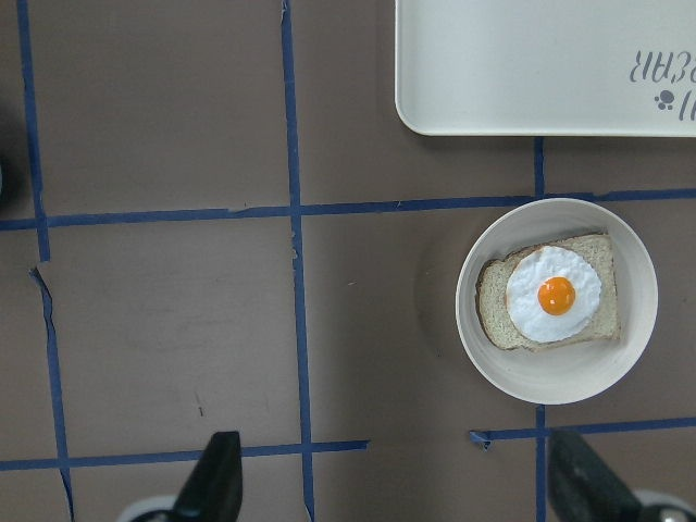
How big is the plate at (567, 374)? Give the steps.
Real size ≈ 20.0 cm
Edges: (556, 198), (556, 404)
Size in pixels = 404 − 198 = 206 px
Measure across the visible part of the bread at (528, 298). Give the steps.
Real size ≈ 13.6 cm
Edges: (476, 307), (614, 284)
Size in pixels = √((614 − 476)² + (307 − 284)²) = 140 px
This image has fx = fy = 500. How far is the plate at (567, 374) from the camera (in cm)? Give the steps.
Distance from the camera = focal length × real size / size in pixels = 500 × 20.0 / 206 = 48.5 cm
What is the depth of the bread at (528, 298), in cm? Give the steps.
Distance from the camera = focal length × real size / size in pixels = 500 × 13.6 / 140 = 48.6 cm
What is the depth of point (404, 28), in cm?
47.6
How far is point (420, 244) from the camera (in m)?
0.496
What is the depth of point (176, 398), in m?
0.498
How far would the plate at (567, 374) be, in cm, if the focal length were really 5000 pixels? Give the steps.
Distance from the camera = focal length × real size / size in pixels = 5000 × 20.0 / 206 = 485.4 cm
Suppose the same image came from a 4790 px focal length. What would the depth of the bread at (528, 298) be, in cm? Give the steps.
Distance from the camera = focal length × real size / size in pixels = 4790 × 13.6 / 140 = 465.3 cm
